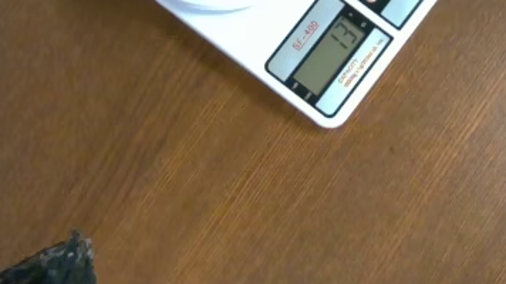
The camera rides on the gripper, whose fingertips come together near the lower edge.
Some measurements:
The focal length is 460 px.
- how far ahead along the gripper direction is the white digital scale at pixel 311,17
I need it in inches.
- Roughly 8.9 in.
